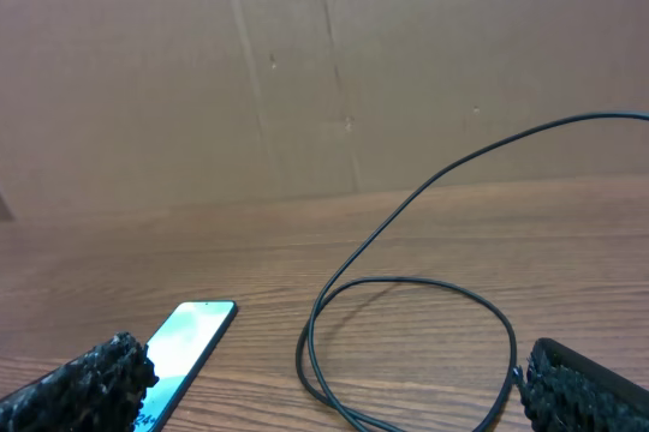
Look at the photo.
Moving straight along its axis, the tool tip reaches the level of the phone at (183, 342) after 22.1cm.
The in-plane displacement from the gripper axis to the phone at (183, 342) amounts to 15.7cm to the left and 20.2cm down.
